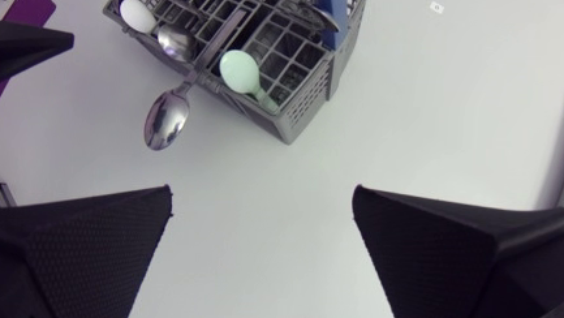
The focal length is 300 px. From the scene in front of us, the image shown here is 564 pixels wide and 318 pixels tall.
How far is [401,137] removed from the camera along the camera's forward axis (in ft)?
0.976

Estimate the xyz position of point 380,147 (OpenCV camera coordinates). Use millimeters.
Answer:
(104, -10, 299)

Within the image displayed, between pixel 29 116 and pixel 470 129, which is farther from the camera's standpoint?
pixel 29 116

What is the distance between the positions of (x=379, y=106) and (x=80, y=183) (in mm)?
390

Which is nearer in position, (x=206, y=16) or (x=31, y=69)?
(x=206, y=16)

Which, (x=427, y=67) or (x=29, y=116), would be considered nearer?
(x=427, y=67)

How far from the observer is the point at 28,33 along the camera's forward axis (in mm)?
99

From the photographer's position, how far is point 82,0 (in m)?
0.385

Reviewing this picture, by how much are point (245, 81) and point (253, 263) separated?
19.8cm

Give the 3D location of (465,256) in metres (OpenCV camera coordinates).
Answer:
(0.037, 0.021, 0.050)

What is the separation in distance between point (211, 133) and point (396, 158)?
20.2cm

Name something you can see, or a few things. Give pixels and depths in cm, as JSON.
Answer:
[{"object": "steel spoon", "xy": [167, 124], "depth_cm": 16.9}, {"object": "green spoon", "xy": [241, 71], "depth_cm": 17.6}, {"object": "white spoon", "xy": [137, 11], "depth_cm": 19.5}]

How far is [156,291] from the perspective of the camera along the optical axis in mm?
304

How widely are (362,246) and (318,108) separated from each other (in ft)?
0.490

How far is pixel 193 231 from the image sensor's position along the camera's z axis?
12.19 inches

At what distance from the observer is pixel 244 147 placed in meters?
0.315

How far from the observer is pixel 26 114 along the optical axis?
0.367 metres

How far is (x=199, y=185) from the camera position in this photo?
31.5cm
